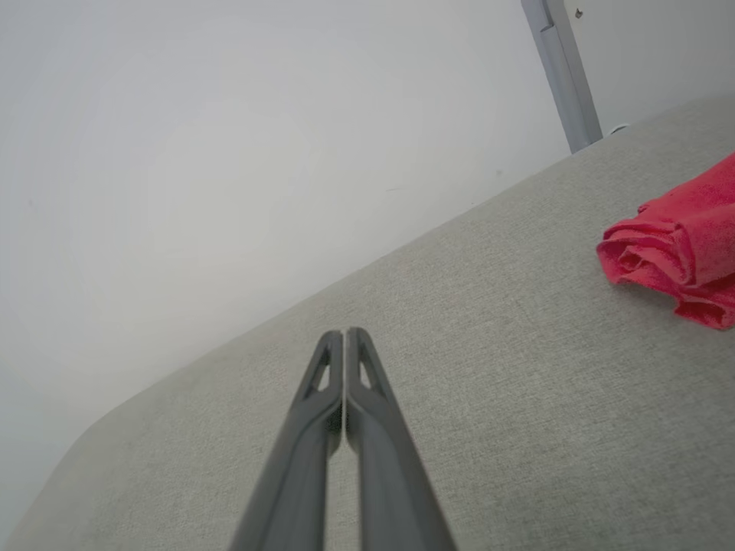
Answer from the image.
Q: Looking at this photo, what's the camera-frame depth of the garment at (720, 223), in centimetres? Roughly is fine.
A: 16 centimetres.
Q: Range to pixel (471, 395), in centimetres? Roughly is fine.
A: 24 centimetres.
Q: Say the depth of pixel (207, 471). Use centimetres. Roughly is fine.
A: 33 centimetres.
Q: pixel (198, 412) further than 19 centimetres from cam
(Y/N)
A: Y.
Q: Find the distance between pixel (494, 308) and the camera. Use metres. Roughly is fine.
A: 0.28 metres.
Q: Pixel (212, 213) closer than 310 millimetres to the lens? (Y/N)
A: N.
